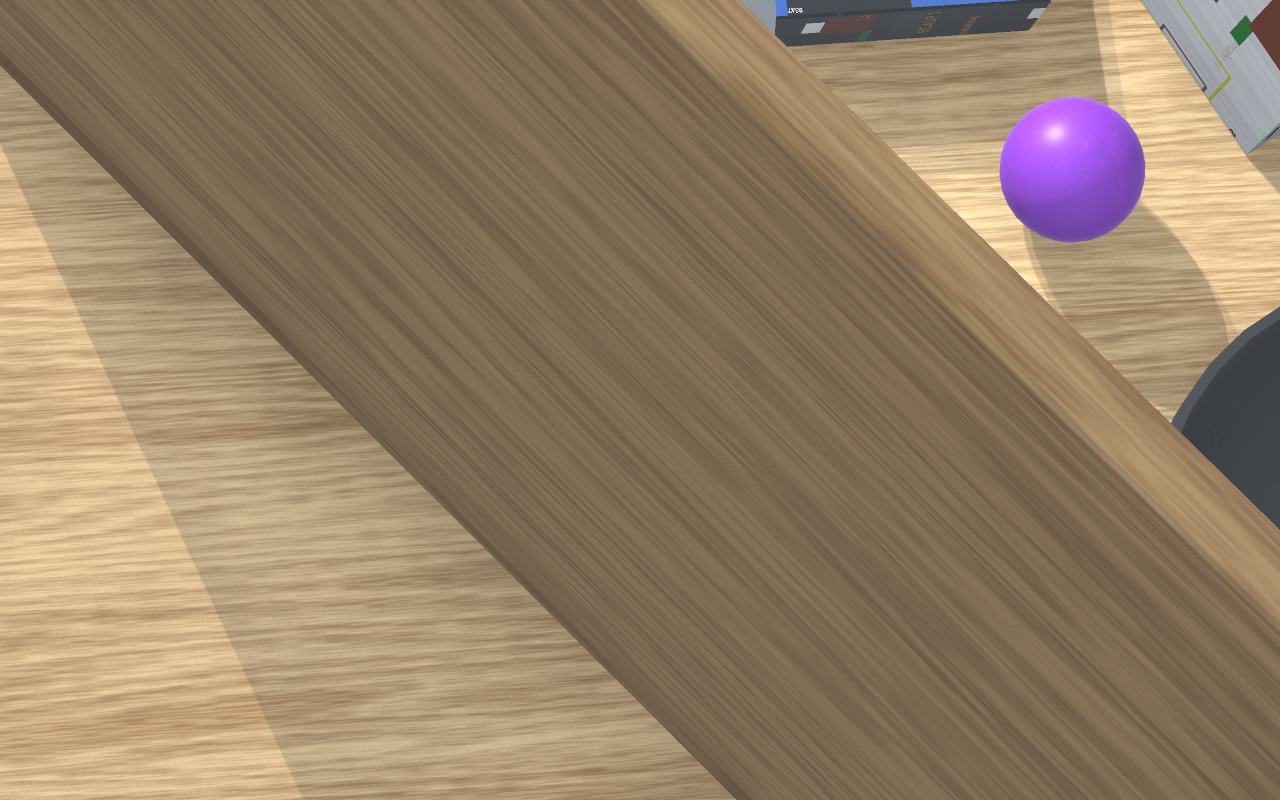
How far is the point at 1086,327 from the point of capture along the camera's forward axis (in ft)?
3.743

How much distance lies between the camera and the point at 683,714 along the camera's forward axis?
1.062 m

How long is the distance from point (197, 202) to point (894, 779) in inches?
10.14

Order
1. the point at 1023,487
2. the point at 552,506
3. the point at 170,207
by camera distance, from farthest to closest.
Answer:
the point at 170,207, the point at 552,506, the point at 1023,487

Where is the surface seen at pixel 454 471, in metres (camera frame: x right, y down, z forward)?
(-0.051, 0.020, 1.055)

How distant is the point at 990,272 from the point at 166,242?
1.509 feet

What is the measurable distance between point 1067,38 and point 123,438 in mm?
310

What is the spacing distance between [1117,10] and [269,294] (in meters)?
0.283

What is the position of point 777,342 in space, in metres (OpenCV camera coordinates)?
(0.028, -0.012, 0.773)

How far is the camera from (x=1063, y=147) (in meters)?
1.109

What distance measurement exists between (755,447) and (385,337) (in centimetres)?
19.4

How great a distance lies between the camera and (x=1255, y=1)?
1101 mm

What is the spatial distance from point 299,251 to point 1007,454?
0.329 m

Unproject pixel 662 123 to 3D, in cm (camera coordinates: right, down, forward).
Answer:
(0.4, -5.3, 73.0)

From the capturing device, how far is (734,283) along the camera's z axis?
2.515 ft

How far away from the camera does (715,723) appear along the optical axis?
1.042 m

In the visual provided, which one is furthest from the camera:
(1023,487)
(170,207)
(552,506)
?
(170,207)

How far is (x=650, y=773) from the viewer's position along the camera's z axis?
1090 millimetres

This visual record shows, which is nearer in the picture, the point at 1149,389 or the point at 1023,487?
the point at 1023,487

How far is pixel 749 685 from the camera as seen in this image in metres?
0.986

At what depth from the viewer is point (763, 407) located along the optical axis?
2.660 ft

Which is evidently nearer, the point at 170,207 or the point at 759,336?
the point at 759,336
